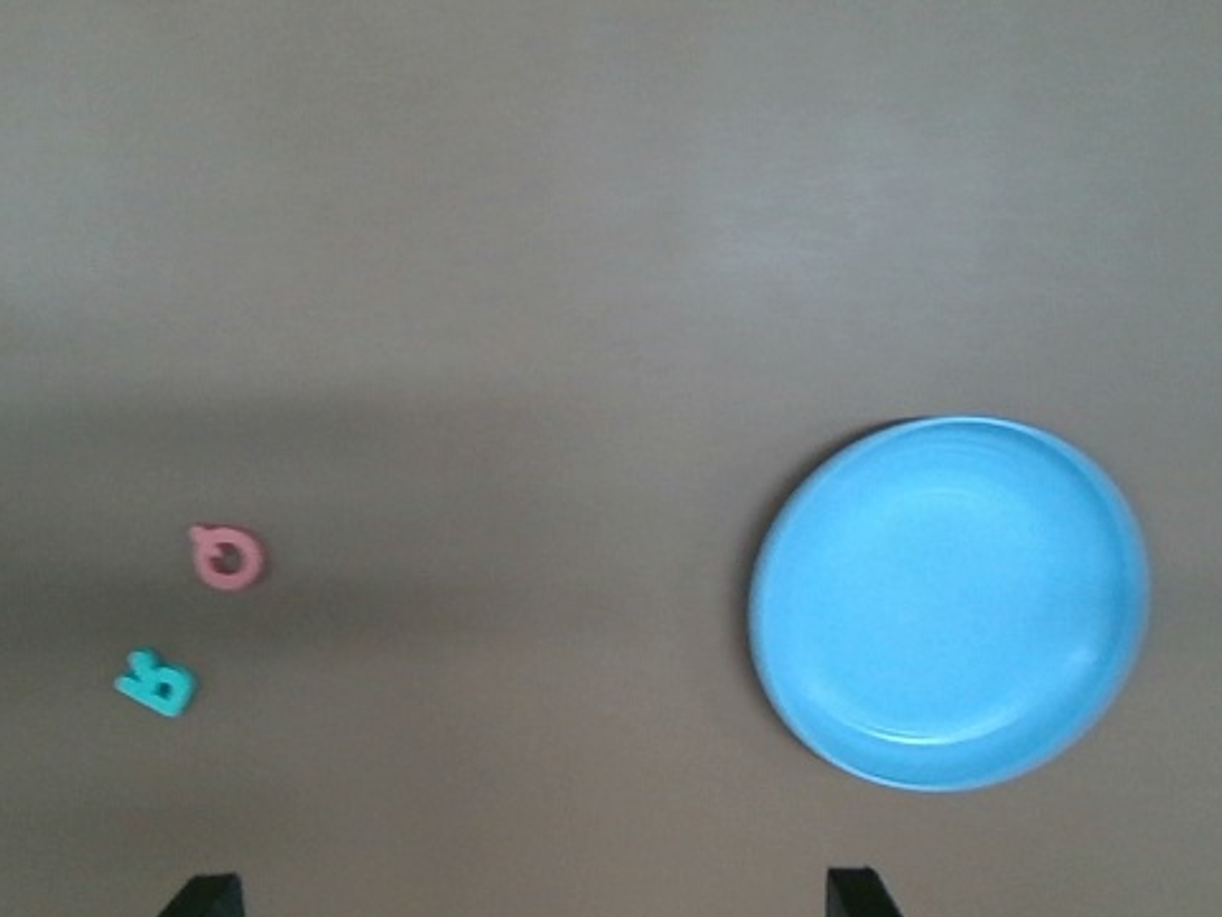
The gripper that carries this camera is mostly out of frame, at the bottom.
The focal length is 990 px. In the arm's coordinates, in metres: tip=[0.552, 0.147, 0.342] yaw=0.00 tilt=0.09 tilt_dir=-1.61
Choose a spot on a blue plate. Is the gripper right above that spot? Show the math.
Blue plate: at (950, 579)
Going straight down, the gripper lands at: (578, 500)
Gap right in the picture ≈ 0.193 m
Gap up in the picture ≈ -0.043 m
Picture right, in the arm's axes = (cos(yaw), sin(yaw)) = (cos(0.00), sin(0.00)) = (1.000, 0.000)
Picture up, in the arm's axes = (-sin(yaw), cos(yaw)) = (0.000, 1.000)
Move = gap right · picture right + gap up · picture up = 0.193 · (1.000, 0.000) + (-0.043) · (0.000, 1.000) = (0.193, -0.043) m
New position = tip + move = (0.552, 0.147) + (0.193, -0.043) = (0.745, 0.104) m
Length of the move = √(0.193² + (-0.043)²) = 0.198 m
Lined up (within 0.02 m)? 0.198 ≥ 0.02, so no
